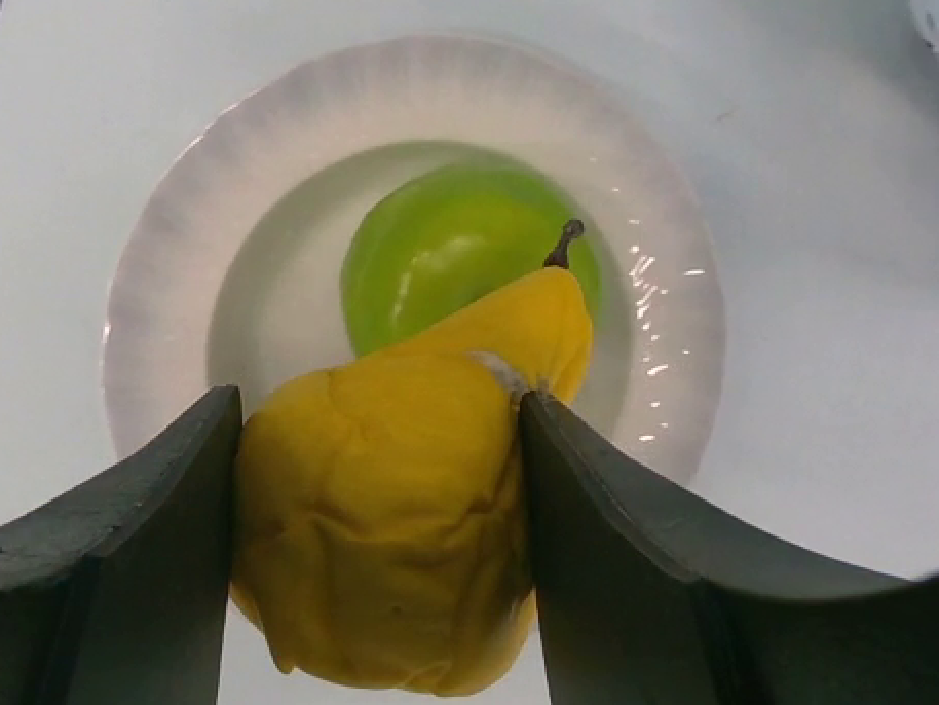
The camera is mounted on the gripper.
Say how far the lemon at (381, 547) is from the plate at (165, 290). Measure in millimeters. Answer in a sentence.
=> It's about 151 millimeters.
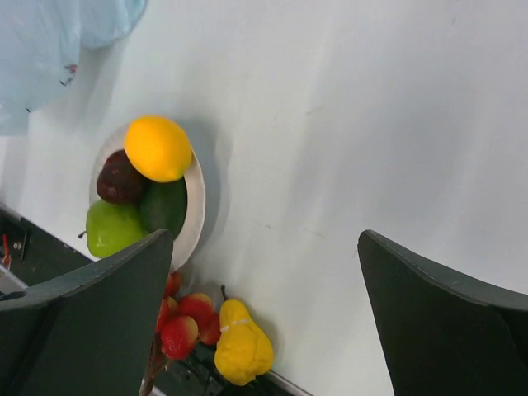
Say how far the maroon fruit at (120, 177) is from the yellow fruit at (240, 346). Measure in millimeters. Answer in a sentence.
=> It's about 226 millimeters.
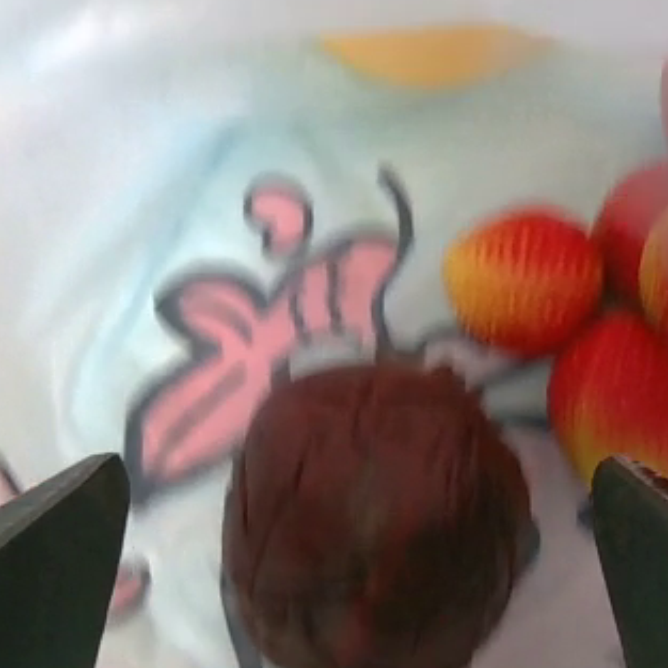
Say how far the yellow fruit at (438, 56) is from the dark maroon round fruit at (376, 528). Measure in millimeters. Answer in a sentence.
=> It's about 153 millimeters.
